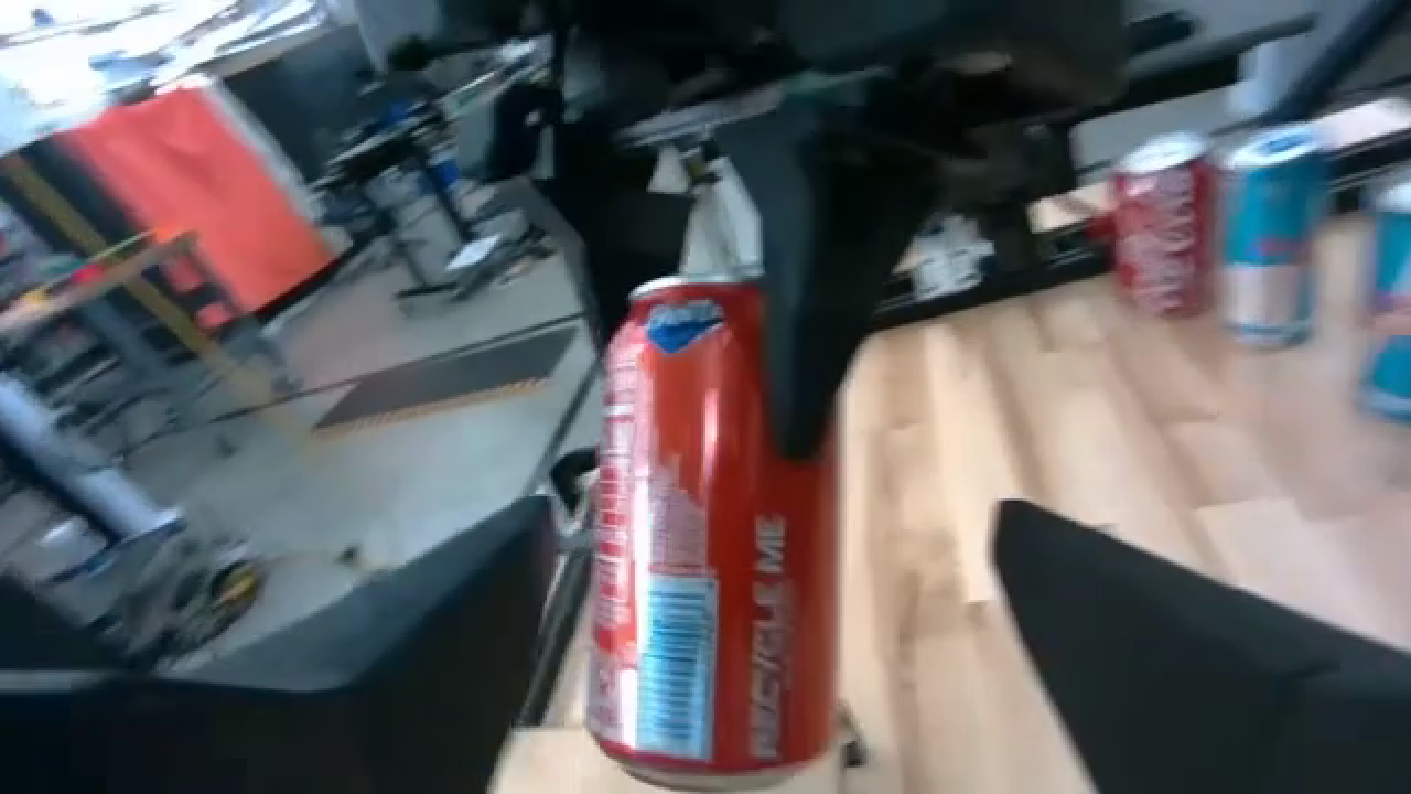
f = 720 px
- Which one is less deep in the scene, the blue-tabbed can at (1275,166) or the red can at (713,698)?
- The red can.
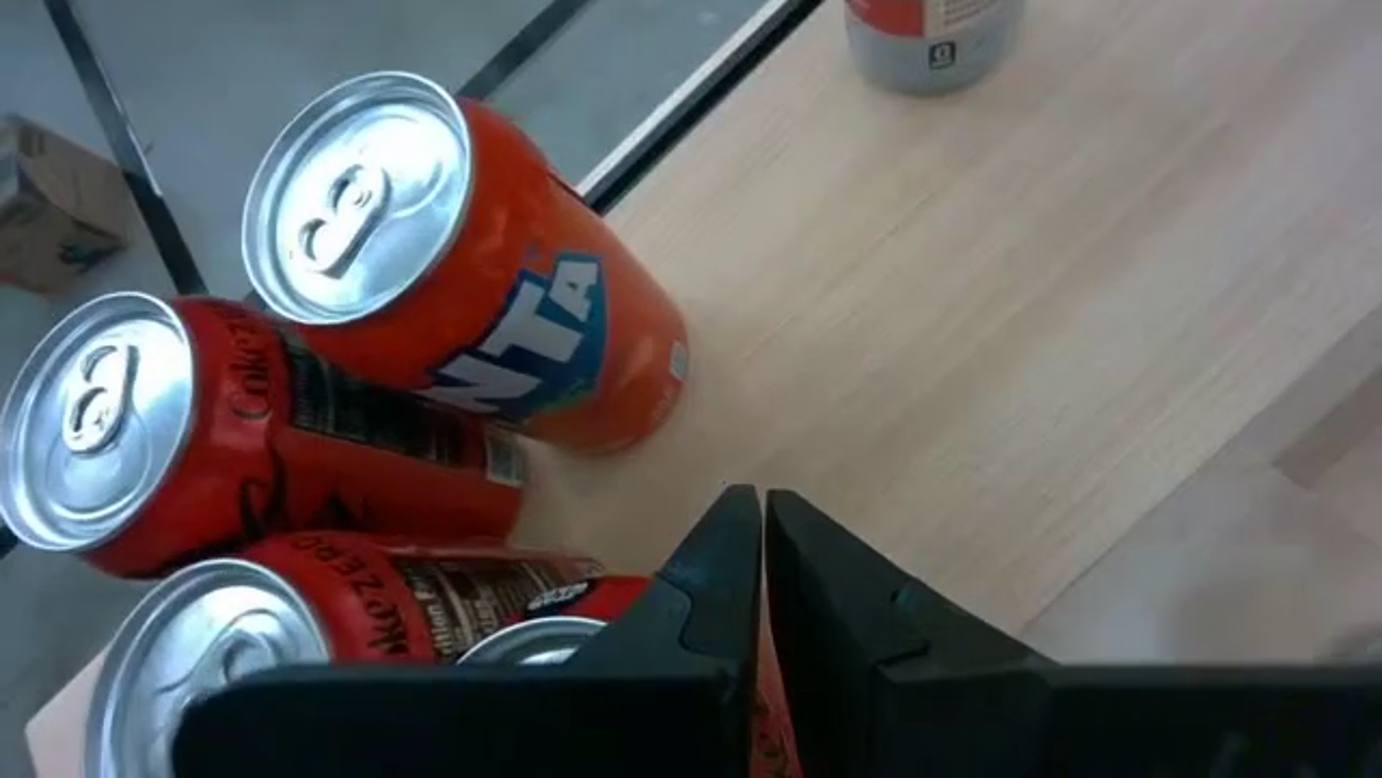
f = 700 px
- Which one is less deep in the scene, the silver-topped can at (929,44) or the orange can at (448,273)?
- The orange can.
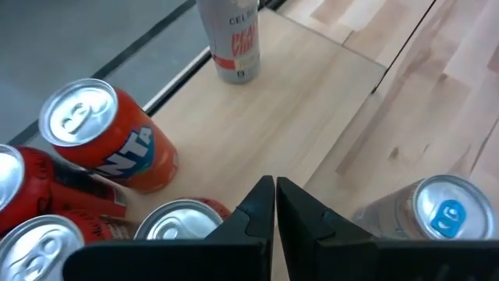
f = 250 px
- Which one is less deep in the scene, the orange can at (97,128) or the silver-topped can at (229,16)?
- The orange can.
